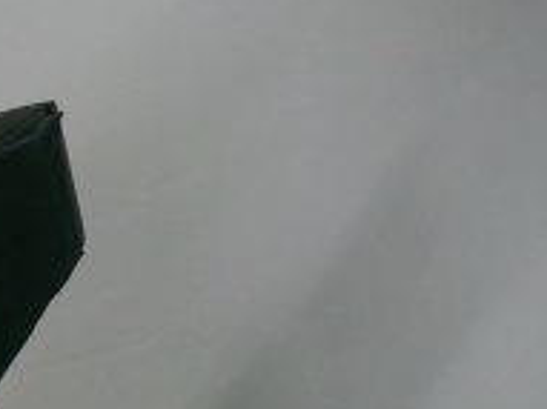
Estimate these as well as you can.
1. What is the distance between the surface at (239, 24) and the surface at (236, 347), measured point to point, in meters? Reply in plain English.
The 3D distance between the surface at (239, 24) and the surface at (236, 347) comes to 0.114 m.
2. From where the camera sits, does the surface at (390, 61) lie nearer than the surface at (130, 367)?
no
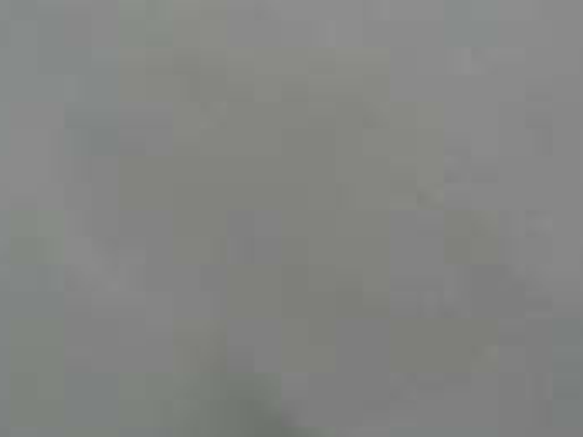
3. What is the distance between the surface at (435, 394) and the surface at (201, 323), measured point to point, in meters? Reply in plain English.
The 3D distance between the surface at (435, 394) and the surface at (201, 323) comes to 0.051 m.
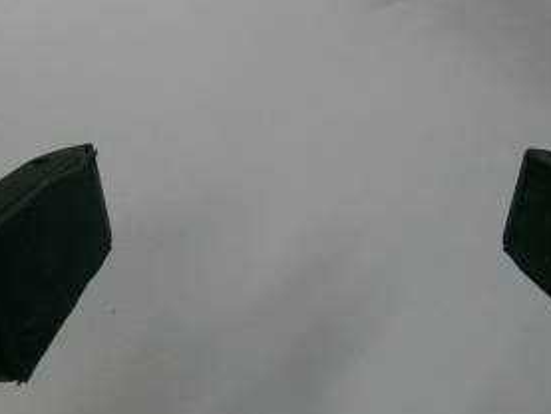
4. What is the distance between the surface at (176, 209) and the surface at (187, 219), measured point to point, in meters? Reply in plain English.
The 3D distance between the surface at (176, 209) and the surface at (187, 219) comes to 0.009 m.
